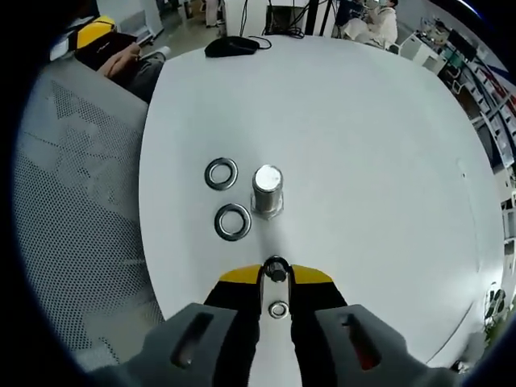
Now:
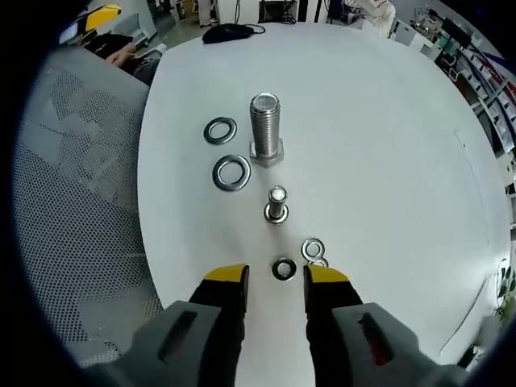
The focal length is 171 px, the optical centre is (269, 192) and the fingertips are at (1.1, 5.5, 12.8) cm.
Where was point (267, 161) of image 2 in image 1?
[267, 216]
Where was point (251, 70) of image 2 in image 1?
[255, 97]
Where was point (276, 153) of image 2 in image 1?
[276, 209]
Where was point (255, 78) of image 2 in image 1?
[259, 105]
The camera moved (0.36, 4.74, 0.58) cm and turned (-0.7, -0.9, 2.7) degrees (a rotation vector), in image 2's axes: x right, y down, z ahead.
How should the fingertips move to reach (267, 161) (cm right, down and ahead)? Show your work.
Match in image 1: (267, 216)
Lens distortion: small
Corrected for the turn = (267, 216) rotated by (0.7, 0.9, -2.7) degrees = (271, 214)
Shift in y = 214 - 161 = 53 px
Pixels from centre = 214 - 192 = 22 px
Depth = (focal length * move down - pixels from centre * move ahead) / shift = (171 * 4.74 - 22 * 0.58) / 53 = (810.54 - 12.76) / 53 = 797.78 / 53 = 15.1 cm
Right of the camera = (x - centre x) * depth / focal length = (267 - 269) * 15.1 / 171 = -0.2 cm
Down from the camera = (y - centre y) * depth / focal length = (161 - 192) * 15.1 / 171 = -2.7 cm
Offset = (right, down, depth) - fingertips = (-0.2, -2.7, 15.1) - (1.1, 5.5, 12.8) = (-1.3, -8.2, 2.3) cm
If I closed now, would that point be between the fingertips? no
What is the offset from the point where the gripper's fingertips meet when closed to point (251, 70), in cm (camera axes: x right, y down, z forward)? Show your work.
Match in image 1: (255, 97)
Lens distortion: too large to triangulate
Depth by eye: about 20.4 cm
Right of the camera: about -2.5 cm
Down from the camera: about -18.0 cm
Offset = (right, down, depth) - fingertips = (-2.5, -18.0, 20.4) - (1.1, 5.5, 12.8) = (-3.6, -23.5, 7.6) cm
If I closed now, would that point be between the fingertips? no
